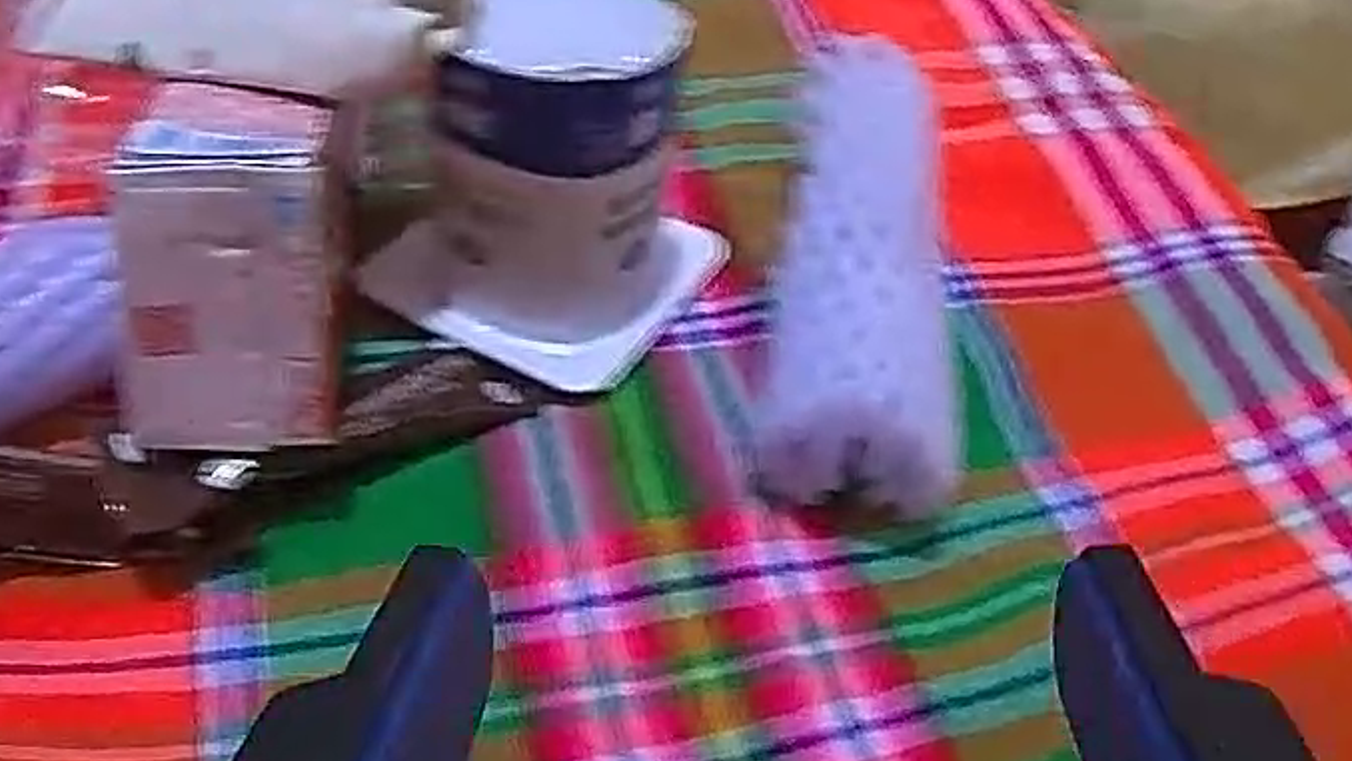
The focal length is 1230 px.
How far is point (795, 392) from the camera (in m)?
0.214
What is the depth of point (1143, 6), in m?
0.681
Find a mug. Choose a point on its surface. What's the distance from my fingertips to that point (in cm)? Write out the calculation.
Where the fingertips would meet: pixel (778, 572), depth ~ 13.1 cm
Mug: pixel (554, 106), depth ~ 21.5 cm
Ahead = object depth - fingertip depth = 21.5 - 13.1 = 8.4 cm
Right of the fingertips ~ -4.0 cm
Down from the fingertips ~ -6.0 cm
Straight-line distance = sqrt(ahead**2 + right**2 + down**2) = sqrt(8.4**2 + (-4.0)**2 + (-6.0)**2) = 11.1 cm
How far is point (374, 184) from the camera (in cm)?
26.5
